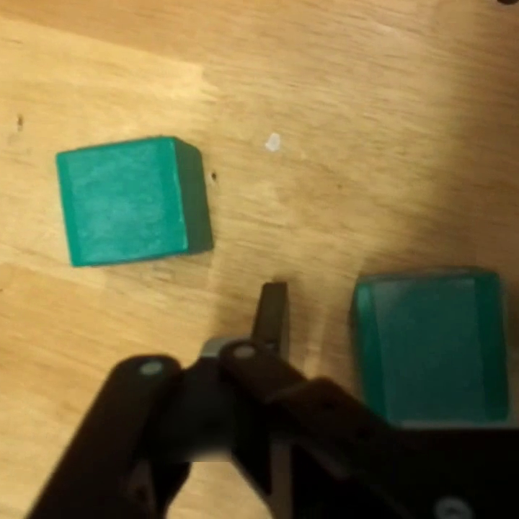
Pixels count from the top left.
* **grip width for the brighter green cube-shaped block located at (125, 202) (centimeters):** 3.9
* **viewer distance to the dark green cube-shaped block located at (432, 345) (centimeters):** 13.5
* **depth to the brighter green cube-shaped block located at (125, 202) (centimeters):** 14.4
